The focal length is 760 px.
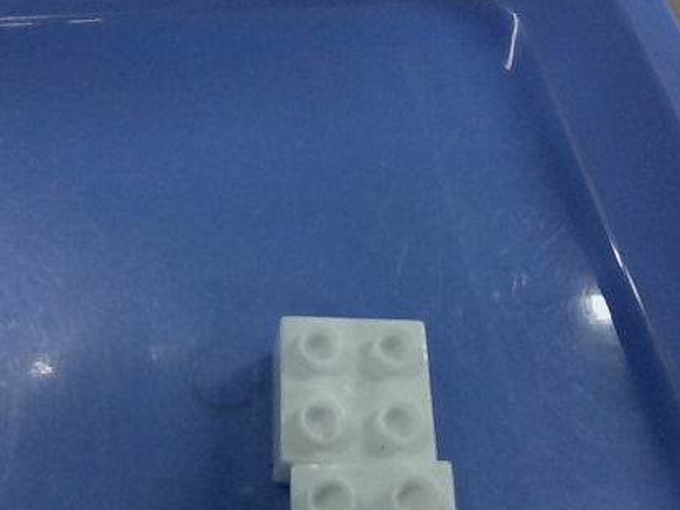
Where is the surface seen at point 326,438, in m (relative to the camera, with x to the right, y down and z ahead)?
(-0.003, 0.037, 0.150)

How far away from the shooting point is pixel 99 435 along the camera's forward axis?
16.3 centimetres

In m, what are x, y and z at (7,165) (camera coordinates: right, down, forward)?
(-0.085, -0.023, 0.193)

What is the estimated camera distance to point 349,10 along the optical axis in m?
0.237

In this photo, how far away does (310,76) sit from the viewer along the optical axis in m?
0.222

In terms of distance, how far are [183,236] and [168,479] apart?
0.200 feet

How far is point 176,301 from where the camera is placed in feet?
0.596

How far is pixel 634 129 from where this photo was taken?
8.04 inches

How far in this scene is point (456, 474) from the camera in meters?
0.170

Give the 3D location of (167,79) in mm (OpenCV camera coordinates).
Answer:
(-48, -49, 214)

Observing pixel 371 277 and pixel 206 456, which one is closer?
pixel 206 456

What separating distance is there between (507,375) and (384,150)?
0.071m

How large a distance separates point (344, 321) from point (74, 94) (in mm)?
103

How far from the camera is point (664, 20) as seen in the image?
0.209 m

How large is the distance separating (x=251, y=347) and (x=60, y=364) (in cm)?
4.3

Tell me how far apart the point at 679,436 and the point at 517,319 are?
0.153ft

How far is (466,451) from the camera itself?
173mm

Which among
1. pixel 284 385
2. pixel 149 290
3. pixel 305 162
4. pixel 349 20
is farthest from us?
pixel 349 20

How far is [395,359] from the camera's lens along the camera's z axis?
0.160 m

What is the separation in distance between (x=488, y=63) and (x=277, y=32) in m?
0.064

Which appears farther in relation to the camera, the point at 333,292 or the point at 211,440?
the point at 333,292

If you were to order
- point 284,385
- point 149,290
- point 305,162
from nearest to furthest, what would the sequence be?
point 284,385 < point 149,290 < point 305,162

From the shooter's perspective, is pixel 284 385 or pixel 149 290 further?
pixel 149 290
